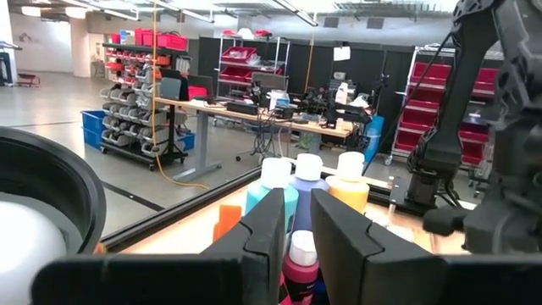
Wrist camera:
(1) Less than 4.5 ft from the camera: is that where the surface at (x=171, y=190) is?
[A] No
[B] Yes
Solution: A
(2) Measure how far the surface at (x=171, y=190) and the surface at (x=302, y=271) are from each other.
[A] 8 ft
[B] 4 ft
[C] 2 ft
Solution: A
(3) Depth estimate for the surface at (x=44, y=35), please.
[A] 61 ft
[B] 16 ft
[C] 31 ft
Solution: B
